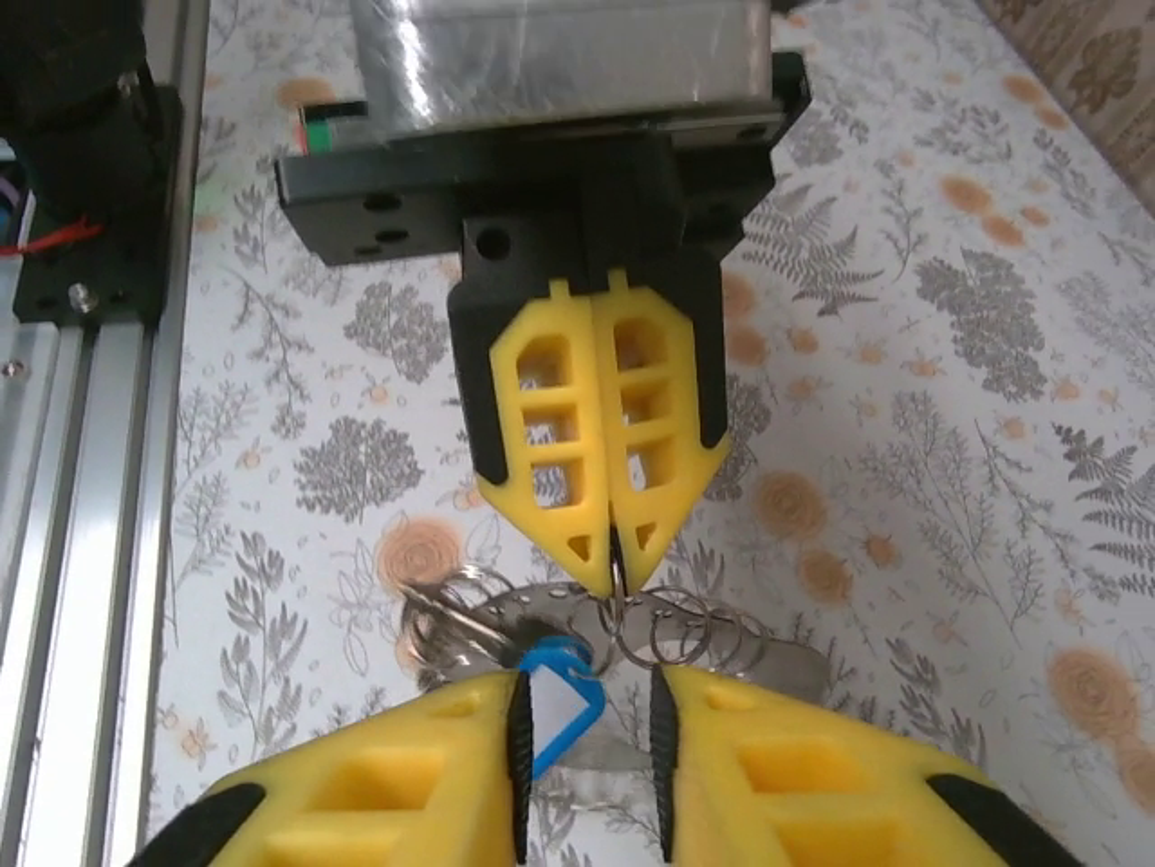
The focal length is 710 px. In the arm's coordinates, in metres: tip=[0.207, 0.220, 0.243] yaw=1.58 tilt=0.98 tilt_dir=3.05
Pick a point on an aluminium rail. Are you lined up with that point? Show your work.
Aluminium rail: pixel (73, 452)
Going straight down, the gripper lands at: (505, 805)
Error right in the picture ~ -0.220 m
Error up in the picture ~ 0.155 m
Picture right, in the arm's axes = (cos(yaw), sin(yaw)) = (cos(1.58), sin(1.58)) = (-0.009, 1.000)
Picture up, in the arm's axes = (-sin(yaw), cos(yaw)) = (-1.000, -0.009)
Move = error right * picture right + error up * picture up = -0.220 * (-0.009, 1.000) + 0.155 * (-1.000, -0.009) = (-0.153, -0.221) m
Goal = tip + move = (0.207, 0.220) + (-0.153, -0.221) = (0.054, -0.001) m
Length of the move = sqrt((-0.153)**2 + (-0.221)**2) = 0.269 m
Lined up (within 0.02 m)? 0.269 >= 0.02, so no
